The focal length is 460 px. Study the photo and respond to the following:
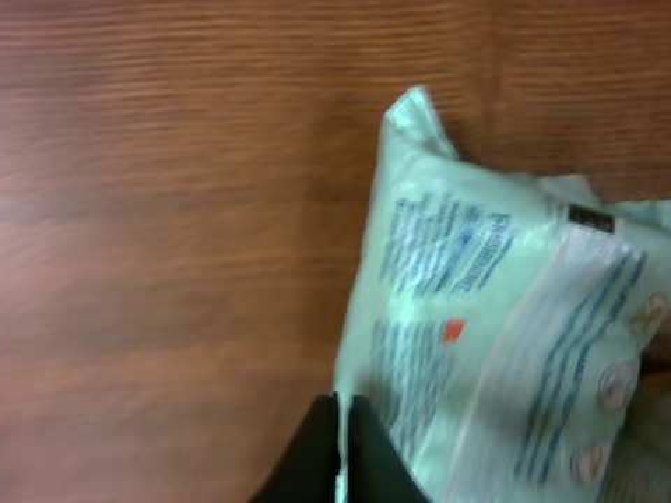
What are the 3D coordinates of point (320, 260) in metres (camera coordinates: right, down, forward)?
(-0.004, 0.002, 0.124)

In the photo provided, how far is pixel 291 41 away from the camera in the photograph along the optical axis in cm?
11.8

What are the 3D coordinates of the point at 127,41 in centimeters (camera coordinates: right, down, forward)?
(-5.2, -5.3, 11.5)

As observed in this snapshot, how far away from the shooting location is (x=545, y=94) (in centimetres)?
12.4

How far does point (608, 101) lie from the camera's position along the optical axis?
0.126 meters

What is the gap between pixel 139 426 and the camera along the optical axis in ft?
0.412

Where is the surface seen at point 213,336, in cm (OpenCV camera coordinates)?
(-3.3, 2.3, 12.5)

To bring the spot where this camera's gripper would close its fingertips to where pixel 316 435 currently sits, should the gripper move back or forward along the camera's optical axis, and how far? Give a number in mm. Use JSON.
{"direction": "back", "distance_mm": 22}

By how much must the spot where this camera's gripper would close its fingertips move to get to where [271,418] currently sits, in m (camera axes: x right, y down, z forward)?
(-0.019, 0.013, 0.034)

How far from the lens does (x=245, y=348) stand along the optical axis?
0.412 ft

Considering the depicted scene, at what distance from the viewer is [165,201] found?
120 millimetres

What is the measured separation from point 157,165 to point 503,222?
88 mm

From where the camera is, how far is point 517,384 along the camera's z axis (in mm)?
111

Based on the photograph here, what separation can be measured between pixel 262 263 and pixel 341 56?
5.9cm

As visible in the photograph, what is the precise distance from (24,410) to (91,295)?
0.120ft

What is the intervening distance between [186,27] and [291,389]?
10.0 cm

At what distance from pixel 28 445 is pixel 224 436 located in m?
0.052

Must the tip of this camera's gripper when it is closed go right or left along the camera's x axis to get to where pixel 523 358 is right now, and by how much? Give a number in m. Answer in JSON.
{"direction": "right", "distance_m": 0.045}

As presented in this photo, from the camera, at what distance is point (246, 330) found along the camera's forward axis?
0.125 meters

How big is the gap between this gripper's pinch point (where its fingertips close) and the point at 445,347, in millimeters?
32

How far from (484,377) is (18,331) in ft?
0.397

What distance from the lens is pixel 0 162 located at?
0.116 m
